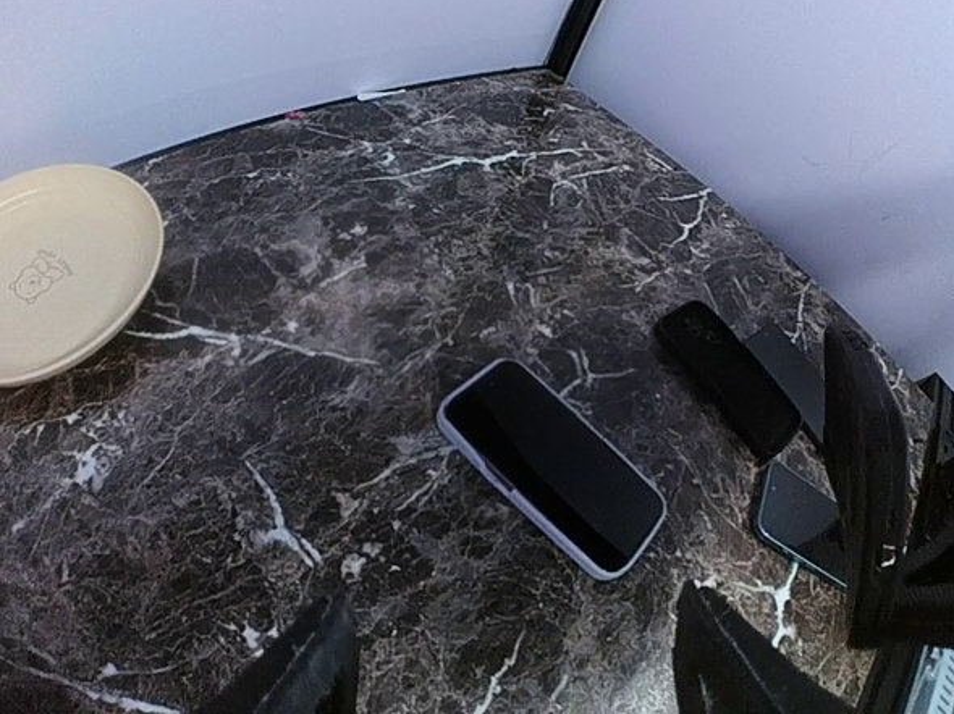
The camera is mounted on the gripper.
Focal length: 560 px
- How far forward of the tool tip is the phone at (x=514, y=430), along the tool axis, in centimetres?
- 22.2 cm
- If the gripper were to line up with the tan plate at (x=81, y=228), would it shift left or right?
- left
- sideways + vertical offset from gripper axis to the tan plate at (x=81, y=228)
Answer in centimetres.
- left: 31.4 cm / up: 2.4 cm
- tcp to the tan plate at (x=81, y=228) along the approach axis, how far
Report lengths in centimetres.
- 25.9 cm
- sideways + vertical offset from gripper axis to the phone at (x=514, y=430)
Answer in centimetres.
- right: 0.3 cm / down: 10.8 cm
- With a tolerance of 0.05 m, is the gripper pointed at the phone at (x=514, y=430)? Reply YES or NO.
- NO
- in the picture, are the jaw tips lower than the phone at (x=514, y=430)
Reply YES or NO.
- YES
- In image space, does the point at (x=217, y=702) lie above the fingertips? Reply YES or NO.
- NO
